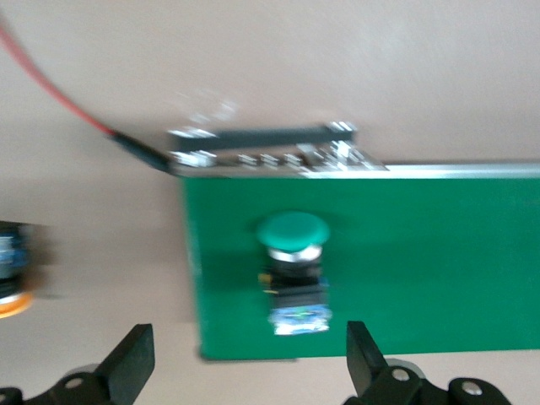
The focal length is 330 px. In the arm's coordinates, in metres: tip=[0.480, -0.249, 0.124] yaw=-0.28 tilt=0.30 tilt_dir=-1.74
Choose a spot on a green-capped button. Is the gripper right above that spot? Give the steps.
Green-capped button: pixel (293, 270)
Spot straight below the gripper: (253, 259)
Error right in the image ≈ 0.026 m
Error up in the image ≈ -0.004 m
Image right, in the arm's axes = (cos(yaw), sin(yaw)) = (cos(-0.28), sin(-0.28)) = (0.961, -0.276)
Image up, in the arm's axes = (-sin(yaw), cos(yaw)) = (0.276, 0.961)
Move = error right × image right + error up × image up = 0.026 × (0.961, -0.276) + (-0.004) × (0.276, 0.961) = (0.024, -0.011) m
New position = tip + move = (0.480, -0.249) + (0.024, -0.011) = (0.504, -0.260) m
Length of the move = √(0.024² + (-0.011)²) = 0.026 m
Lined up (within 0.02 m)? 0.026 ≥ 0.02, so no
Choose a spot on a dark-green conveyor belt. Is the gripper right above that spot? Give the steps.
Dark-green conveyor belt: pixel (439, 254)
Spot straight below the gripper: (253, 259)
Error right in the image ≈ 0.129 m
Error up in the image ≈ 0.000 m
Image right, in the arm's axes = (cos(yaw), sin(yaw)) = (cos(-0.28), sin(-0.28)) = (0.961, -0.276)
Image up, in the arm's axes = (-sin(yaw), cos(yaw)) = (0.276, 0.961)
Move = error right × image right + error up × image up = 0.129 × (0.961, -0.276) + 0.000 × (0.276, 0.961) = (0.124, -0.036) m
New position = tip + move = (0.480, -0.249) + (0.124, -0.036) = (0.604, -0.285) m
Length of the move = √(0.124² + (-0.036)²) = 0.129 m
Lined up (within 0.02 m)? 0.129 ≥ 0.02, so no
